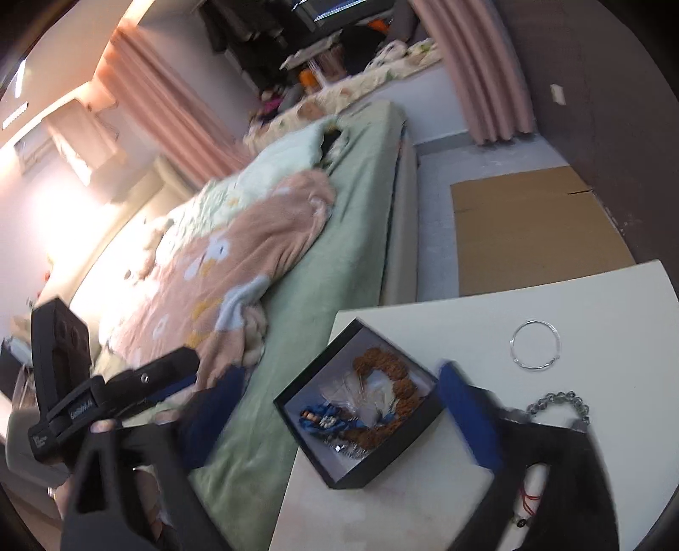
Depth to the surface at (419,159), please.
147.1 centimetres.
Depth to the surface at (451,214), please.
102.4 centimetres.
Depth to the surface at (343,127), please.
86.3 centimetres.
